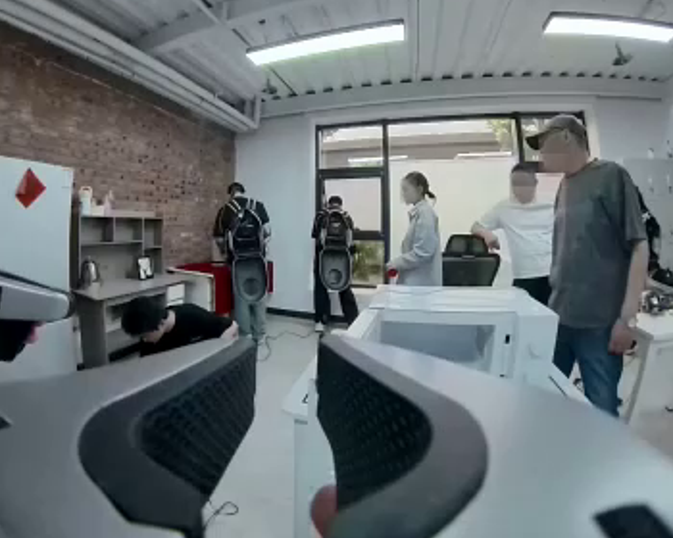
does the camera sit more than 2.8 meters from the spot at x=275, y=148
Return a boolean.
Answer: true
